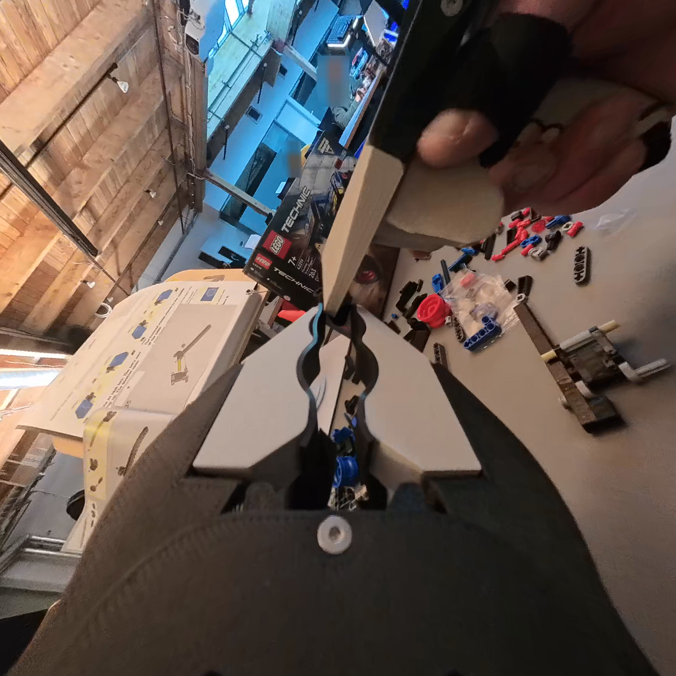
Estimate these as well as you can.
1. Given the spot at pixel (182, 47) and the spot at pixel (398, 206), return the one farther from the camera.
spot at pixel (182, 47)
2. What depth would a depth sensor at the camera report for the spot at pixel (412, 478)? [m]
0.063
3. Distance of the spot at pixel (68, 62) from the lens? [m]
2.825
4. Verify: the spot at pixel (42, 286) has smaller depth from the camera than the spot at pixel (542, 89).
Nope.
